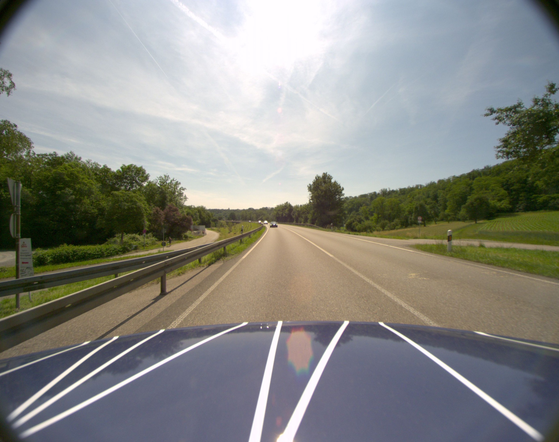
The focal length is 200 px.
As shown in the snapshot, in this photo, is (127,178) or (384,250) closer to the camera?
(384,250)

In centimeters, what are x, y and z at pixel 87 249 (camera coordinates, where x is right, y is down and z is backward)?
(-2104, 289, -2134)

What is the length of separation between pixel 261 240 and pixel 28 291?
13195 mm

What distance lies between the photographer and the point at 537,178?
9.98 m

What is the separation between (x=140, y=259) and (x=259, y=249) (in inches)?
521

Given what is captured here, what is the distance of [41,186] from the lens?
103 ft

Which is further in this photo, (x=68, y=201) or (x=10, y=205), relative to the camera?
(x=68, y=201)

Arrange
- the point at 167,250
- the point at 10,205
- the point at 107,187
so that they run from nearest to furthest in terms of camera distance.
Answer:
the point at 10,205, the point at 167,250, the point at 107,187

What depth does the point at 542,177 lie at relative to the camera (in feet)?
32.4

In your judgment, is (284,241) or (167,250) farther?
(167,250)

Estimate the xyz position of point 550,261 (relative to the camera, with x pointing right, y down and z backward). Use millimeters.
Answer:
(12116, 1739, -8823)

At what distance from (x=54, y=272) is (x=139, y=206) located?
21.4 meters

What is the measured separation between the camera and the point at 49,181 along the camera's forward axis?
32.2 metres

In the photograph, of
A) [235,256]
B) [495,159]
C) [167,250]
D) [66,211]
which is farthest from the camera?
[66,211]

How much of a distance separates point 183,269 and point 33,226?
45.0 metres

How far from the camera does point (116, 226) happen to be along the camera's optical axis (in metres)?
28.3

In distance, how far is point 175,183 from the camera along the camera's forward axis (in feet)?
222

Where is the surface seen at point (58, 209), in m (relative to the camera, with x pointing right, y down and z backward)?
(-34.85, -2.15, -30.81)

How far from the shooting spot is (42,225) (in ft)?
105

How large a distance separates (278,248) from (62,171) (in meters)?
44.2

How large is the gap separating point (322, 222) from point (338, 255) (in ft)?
96.0

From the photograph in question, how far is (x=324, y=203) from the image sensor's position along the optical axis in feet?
116

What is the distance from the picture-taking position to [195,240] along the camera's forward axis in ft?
154
